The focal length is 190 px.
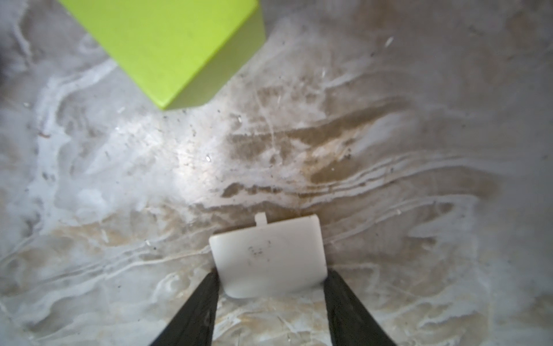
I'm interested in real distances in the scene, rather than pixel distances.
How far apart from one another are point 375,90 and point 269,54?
3.9cm

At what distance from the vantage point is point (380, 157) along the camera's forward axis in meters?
0.08

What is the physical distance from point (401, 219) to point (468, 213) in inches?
1.13

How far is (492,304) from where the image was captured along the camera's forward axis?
101mm

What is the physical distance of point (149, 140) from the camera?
75 mm

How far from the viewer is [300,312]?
103 millimetres

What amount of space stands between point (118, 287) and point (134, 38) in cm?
11.2

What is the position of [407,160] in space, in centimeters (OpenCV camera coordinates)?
(5.4, -0.4, 7.7)

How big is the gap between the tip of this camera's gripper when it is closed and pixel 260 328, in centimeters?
3.4

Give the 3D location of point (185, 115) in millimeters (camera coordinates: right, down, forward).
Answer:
(-32, -19, 72)

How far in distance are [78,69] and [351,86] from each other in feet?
0.31

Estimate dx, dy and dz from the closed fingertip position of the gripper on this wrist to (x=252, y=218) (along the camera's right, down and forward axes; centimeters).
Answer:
(-0.7, -3.1, -0.9)

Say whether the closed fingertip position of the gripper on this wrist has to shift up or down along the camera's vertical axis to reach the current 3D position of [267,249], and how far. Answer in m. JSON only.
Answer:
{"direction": "up", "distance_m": 0.018}

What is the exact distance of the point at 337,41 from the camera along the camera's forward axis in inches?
2.54

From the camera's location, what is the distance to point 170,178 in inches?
3.13

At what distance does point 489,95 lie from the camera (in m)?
0.07

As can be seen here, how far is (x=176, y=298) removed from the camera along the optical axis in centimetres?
10.0

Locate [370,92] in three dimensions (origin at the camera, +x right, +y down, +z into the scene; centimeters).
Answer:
(3.5, -2.6, 6.9)

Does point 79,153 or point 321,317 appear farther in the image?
point 321,317

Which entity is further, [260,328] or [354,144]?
[260,328]

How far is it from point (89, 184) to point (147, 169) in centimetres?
2.6

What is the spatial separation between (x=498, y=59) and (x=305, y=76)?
0.07 metres

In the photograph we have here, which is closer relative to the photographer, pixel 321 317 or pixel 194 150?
pixel 194 150

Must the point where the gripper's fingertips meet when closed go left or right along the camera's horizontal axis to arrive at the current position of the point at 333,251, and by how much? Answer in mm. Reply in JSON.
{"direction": "right", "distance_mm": 30}

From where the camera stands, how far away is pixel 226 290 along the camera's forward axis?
9.1cm
